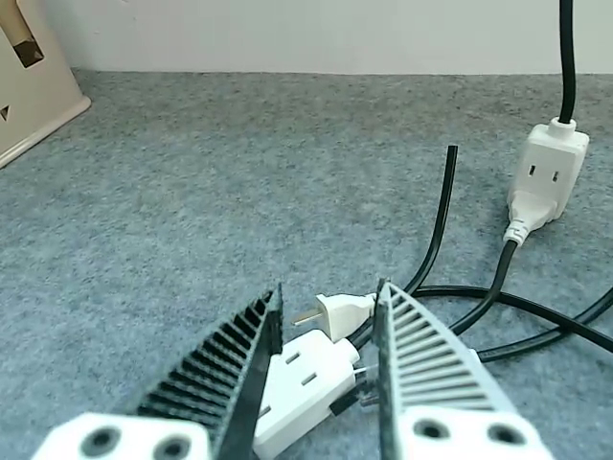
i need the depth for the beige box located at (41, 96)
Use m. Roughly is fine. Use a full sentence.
Relative to the camera, the beige box located at (41, 96) sits at a depth of 0.37 meters.

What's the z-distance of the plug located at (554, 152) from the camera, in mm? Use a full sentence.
From where the picture was taken, the plug located at (554, 152) is about 220 millimeters away.

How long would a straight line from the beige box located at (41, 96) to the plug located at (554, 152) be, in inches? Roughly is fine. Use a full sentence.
Between the beige box located at (41, 96) and the plug located at (554, 152), the distance is 16 inches.

